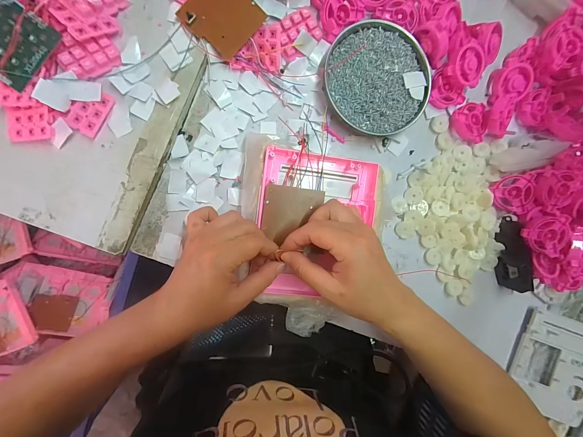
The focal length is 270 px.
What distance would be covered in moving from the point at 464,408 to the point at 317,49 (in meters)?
0.419

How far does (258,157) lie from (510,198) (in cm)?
34.6

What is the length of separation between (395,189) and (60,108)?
0.399m

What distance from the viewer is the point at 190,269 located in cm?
23.1

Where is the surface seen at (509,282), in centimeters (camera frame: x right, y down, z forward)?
(29.7, 8.7, 36.6)

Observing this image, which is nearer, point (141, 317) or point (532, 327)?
point (141, 317)

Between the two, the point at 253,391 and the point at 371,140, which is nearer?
the point at 253,391

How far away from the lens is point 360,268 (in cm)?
22.4

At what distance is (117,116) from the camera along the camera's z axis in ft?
0.976

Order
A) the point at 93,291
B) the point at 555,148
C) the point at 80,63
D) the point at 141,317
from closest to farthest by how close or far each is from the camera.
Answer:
the point at 141,317 < the point at 80,63 < the point at 555,148 < the point at 93,291

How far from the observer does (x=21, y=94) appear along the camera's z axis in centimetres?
27.2

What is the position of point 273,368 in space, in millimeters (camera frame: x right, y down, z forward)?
(-23, 192, 344)

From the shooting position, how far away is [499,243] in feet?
1.204

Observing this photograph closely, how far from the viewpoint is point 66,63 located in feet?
0.921

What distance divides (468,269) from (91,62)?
0.522 metres

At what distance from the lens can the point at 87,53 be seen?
11.24 inches

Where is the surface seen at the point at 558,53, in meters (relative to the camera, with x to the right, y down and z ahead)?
(0.339, -0.209, 0.340)

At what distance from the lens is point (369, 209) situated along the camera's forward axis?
31.5cm

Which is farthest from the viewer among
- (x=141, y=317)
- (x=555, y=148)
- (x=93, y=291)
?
(x=93, y=291)

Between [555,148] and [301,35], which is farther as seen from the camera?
[555,148]

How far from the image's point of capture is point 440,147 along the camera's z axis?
368mm

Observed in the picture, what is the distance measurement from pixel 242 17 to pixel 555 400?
663mm

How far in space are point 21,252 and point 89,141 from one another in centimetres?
38.5
